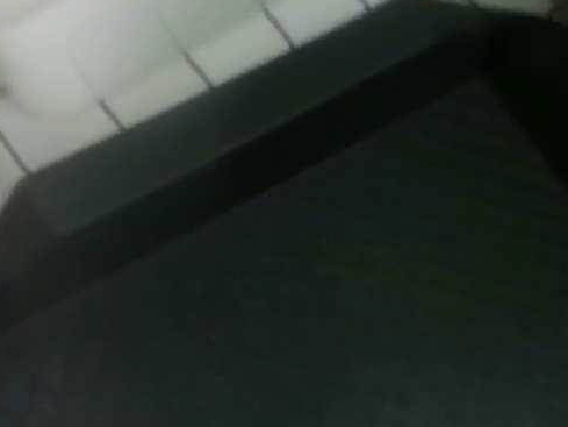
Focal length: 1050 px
Depth of point (109,390) from the viewer, in mm? Leave out the unit. 397
Does point (121,193) or point (565,94) sit farther from the camera? point (565,94)
Tell me the distance from the camera to point (424,83). In mm, please. Leave out the unit. 448
At what distance from the camera does point (13,233) appear, in mm? Leave out the unit. 394
Please report the distance between the lens and point (559,14). In mm, please. Leave out the unit. 475
For this image, determine the depth of point (160,47). In mm, please. Leave out the unit. 429
